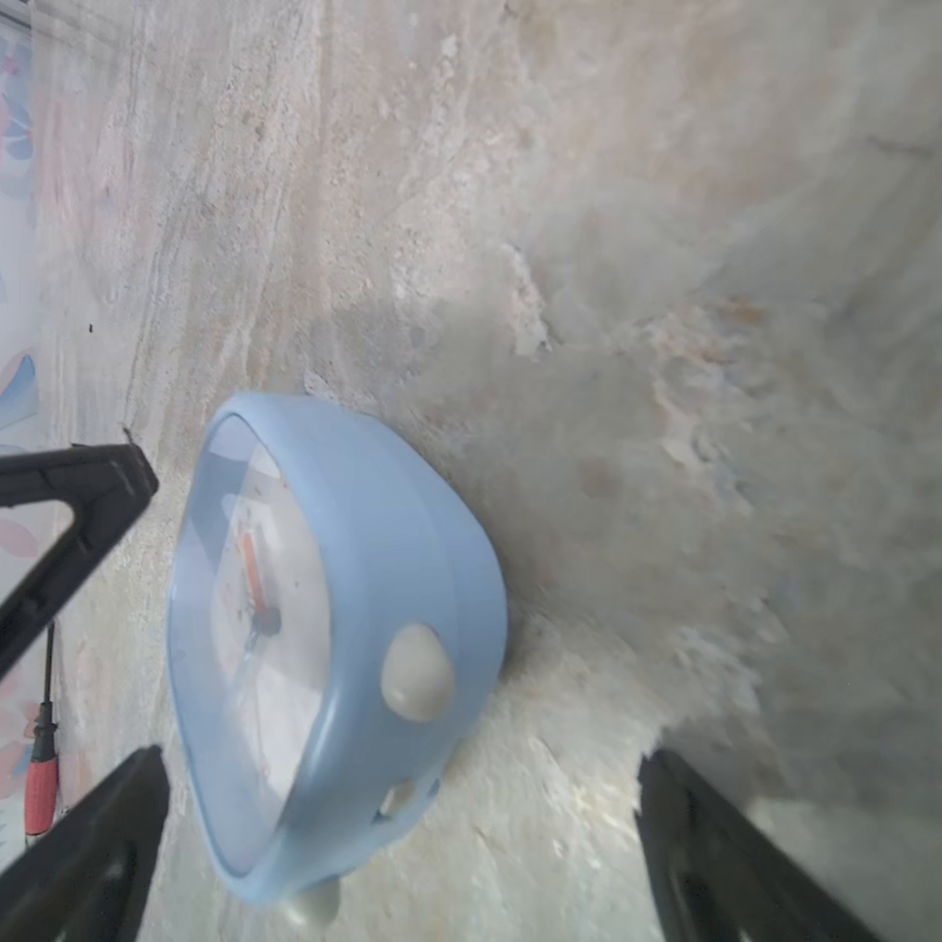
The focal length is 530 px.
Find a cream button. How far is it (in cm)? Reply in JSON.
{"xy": [419, 669], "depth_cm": 8.8}
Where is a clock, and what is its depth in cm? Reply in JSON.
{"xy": [343, 618], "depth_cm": 8.7}
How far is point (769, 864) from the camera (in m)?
0.07
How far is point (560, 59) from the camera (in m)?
0.11
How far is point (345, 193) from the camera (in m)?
0.16
